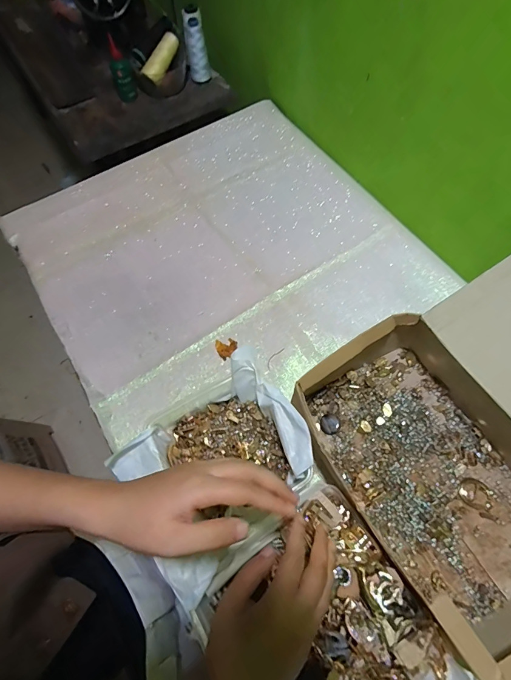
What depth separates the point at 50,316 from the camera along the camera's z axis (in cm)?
58.8

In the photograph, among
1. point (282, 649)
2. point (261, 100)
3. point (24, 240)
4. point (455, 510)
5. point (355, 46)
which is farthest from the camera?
point (261, 100)

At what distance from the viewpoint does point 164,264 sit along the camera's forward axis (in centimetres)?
62.6

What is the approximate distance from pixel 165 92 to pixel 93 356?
2.072ft

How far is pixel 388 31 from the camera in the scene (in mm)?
485

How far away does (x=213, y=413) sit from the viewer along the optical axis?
0.481 meters

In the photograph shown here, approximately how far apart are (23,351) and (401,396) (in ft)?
4.474

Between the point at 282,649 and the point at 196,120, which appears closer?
the point at 282,649

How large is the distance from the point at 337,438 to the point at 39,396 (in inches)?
46.25

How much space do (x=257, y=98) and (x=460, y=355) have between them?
69.8cm

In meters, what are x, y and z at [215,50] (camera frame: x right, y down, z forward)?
(-0.095, -0.685, 0.843)

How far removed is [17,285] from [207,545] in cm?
156.9

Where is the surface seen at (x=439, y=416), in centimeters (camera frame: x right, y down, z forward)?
(25.5, 10.6, 49.5)

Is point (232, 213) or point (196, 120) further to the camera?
point (196, 120)

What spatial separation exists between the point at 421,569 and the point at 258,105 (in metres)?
0.867

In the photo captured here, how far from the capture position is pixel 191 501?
25.5 centimetres

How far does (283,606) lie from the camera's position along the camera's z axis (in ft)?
0.857

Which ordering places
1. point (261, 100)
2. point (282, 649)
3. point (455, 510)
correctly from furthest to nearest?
point (261, 100)
point (455, 510)
point (282, 649)

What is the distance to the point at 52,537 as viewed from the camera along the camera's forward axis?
302 millimetres

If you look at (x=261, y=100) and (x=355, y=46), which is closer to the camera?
(x=355, y=46)

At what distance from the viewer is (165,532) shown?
0.800 ft

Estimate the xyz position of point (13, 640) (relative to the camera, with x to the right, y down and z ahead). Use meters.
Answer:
(-0.140, 0.174, 0.206)

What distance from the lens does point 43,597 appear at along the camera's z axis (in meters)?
0.251
